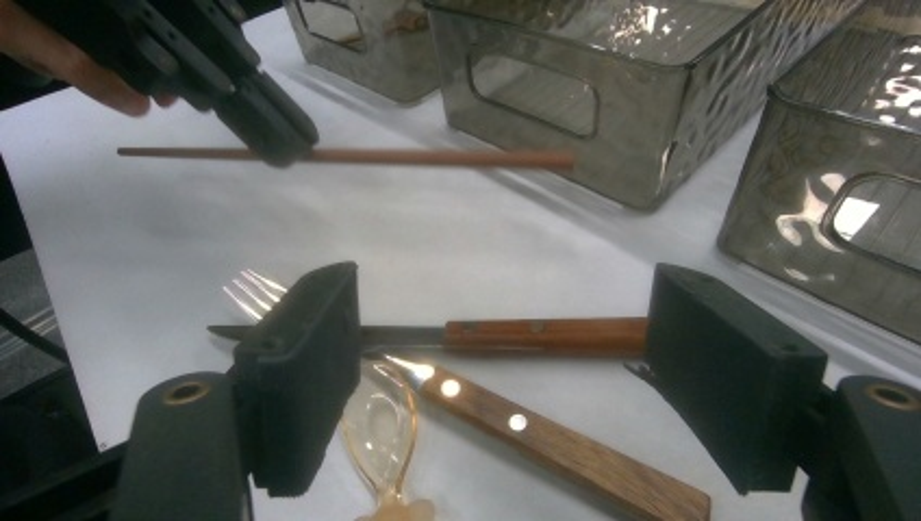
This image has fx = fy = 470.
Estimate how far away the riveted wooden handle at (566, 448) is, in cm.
15.3
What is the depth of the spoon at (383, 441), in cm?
17.5
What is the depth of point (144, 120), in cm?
37.2
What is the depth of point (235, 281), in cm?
23.9
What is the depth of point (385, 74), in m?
0.33
